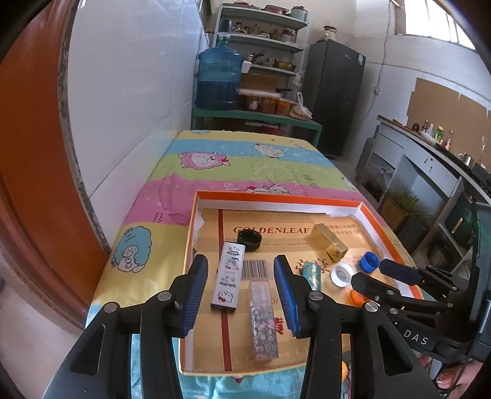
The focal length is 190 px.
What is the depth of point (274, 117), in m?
1.015
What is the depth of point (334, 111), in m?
1.798
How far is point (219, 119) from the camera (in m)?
1.669
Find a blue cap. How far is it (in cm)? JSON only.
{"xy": [369, 262], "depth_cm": 22.5}
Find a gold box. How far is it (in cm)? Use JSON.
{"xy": [322, 236], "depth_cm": 24.1}
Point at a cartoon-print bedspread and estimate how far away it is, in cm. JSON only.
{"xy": [145, 261], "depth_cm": 19.8}
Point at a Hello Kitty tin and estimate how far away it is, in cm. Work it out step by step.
Location: (227, 284)
Edges: (216, 273), (240, 278)
Apparent size = sqrt((240 - 216)^2 + (278 - 273)^2) = 25 px
Real size: about 2.5 cm
Depth = focal length * real size / apparent size = 190 * 2.5 / 25 = 19.0 cm
